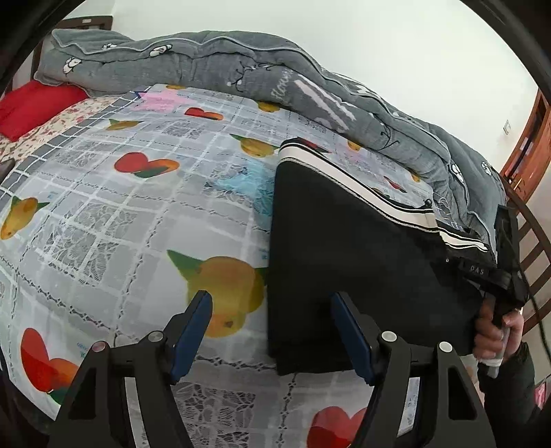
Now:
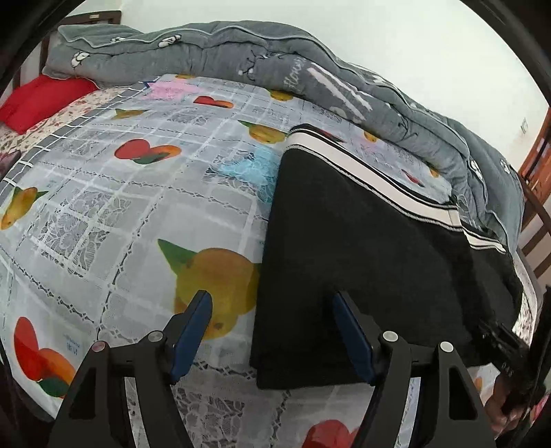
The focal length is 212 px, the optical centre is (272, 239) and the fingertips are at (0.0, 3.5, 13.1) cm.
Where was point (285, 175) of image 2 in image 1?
[280, 186]
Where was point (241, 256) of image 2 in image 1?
[243, 262]
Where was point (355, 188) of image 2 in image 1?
[344, 196]
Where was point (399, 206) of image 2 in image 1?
[383, 212]
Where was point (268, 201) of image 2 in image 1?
[263, 212]
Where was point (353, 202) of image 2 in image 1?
[343, 209]
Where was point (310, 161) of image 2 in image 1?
[302, 172]
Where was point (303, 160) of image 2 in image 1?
[296, 171]
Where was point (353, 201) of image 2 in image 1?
[344, 208]
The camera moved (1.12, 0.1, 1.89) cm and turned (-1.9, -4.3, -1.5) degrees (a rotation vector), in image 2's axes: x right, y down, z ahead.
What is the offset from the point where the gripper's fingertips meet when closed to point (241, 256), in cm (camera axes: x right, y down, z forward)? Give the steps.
In image 1: (243, 262)
Lens distortion: small
Without the rotation = (243, 262) rotated by (1.9, 4.3, 1.5) degrees = (259, 254)
Parallax in x = 259 - 241 = 18 px
Pixels from centre = 259 - 272 = -13 px
Depth = (focal length * move right - pixels from centre * move ahead) / parallax = (212 * 1.12 - (-13) * 1.89) / 18 = (237.44 - (-24.57)) / 18 = 262.01 / 18 = 14.6 cm
Right of the camera = (x - centre x) * depth / focal length = (241 - 272) * 14.6 / 212 = -2.1 cm
Down from the camera = (y - centre y) * depth / focal length = (256 - 239) * 14.6 / 212 = 1.2 cm
Offset = (right, down, depth) - fingertips = (-2.1, 1.2, 14.6) - (0.0, 3.5, 13.1) = (-2.1, -2.3, 1.5) cm
Between the fingers? no
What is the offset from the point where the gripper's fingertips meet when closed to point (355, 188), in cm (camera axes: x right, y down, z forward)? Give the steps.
In image 1: (344, 196)
Lens distortion: small
Without the rotation = (344, 196) rotated by (1.9, 4.3, 1.5) degrees = (364, 189)
Parallax in x = 364 - 355 = 9 px, too small to triangulate
Estimated depth ~ 19.6 cm
Right of the camera ~ 8.3 cm
Down from the camera ~ -5.1 cm
Offset = (right, down, depth) - fingertips = (8.3, -5.1, 19.6) - (0.0, 3.5, 13.1) = (8.3, -8.6, 6.5) cm
Between the fingers? no
